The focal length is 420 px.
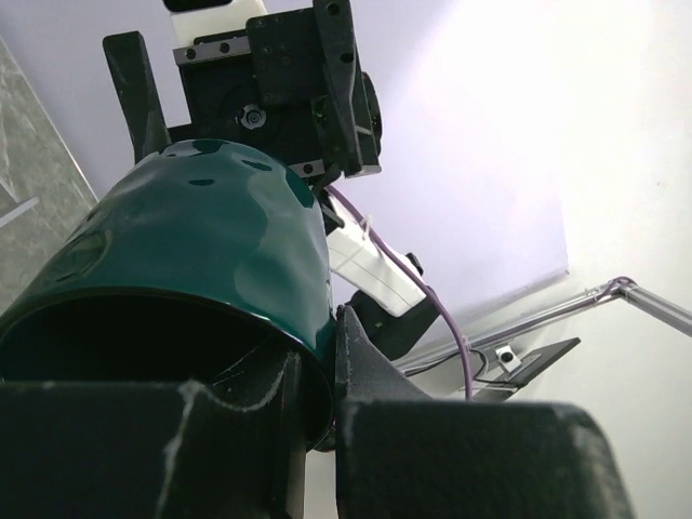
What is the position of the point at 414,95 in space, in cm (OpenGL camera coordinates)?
(13.4, 31.9, -80.9)

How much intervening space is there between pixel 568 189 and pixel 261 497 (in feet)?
3.418

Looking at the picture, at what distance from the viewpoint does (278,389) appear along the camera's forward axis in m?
0.076

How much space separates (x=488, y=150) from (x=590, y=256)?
40.0 cm

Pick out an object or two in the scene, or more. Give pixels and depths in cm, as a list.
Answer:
- mug (204, 249): 10.1 cm

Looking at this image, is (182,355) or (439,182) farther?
(439,182)

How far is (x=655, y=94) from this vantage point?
0.898 metres

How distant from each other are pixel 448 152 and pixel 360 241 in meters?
0.521

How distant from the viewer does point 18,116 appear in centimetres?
60.8

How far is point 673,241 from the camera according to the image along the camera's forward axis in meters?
1.044

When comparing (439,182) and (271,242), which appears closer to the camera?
(271,242)

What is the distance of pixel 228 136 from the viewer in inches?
10.19

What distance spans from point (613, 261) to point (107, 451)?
1.215 metres

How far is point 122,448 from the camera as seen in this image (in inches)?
1.21

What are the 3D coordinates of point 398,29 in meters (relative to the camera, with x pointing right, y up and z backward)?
(0.098, 0.421, -0.761)

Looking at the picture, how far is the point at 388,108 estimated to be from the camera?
0.815 metres

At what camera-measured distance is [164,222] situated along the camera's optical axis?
0.106 meters

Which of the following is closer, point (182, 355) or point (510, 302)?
point (182, 355)
